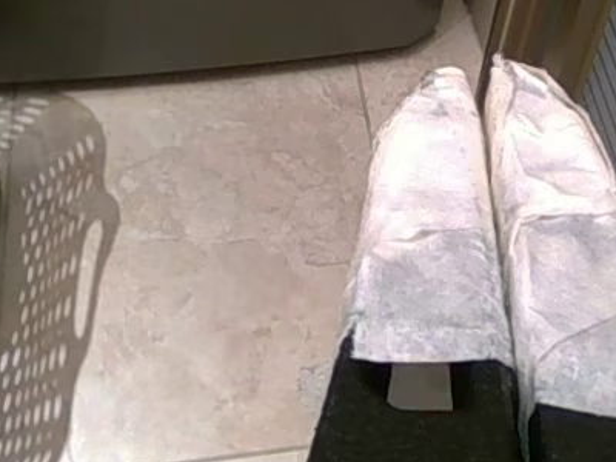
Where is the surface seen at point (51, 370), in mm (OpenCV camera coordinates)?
(-198, 105, 816)

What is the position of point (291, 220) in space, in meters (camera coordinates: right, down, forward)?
(-0.013, -0.013, 0.894)

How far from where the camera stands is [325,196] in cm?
90.9

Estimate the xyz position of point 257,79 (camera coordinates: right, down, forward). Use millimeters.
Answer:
(-48, -152, 980)

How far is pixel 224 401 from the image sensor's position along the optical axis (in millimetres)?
804

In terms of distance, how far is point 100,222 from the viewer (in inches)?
35.14

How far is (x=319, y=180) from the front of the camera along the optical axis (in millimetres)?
917

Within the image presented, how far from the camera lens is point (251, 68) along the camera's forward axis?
986 mm

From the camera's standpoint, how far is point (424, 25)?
3.160 ft

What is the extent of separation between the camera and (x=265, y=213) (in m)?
0.898

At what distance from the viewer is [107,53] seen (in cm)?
92.4

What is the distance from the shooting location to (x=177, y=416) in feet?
2.612

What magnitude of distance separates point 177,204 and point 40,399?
8.02 inches
